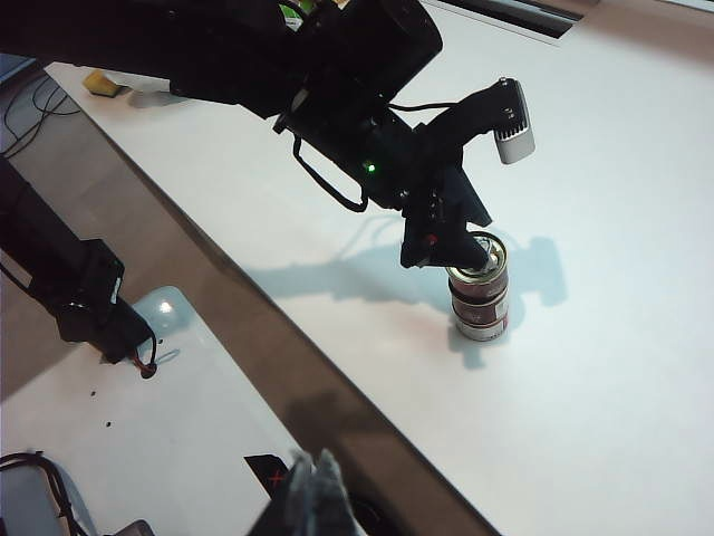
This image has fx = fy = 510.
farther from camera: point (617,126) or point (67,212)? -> point (67,212)
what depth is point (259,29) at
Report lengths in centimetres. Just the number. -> 31.4
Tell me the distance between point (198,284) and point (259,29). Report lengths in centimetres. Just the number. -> 154.1
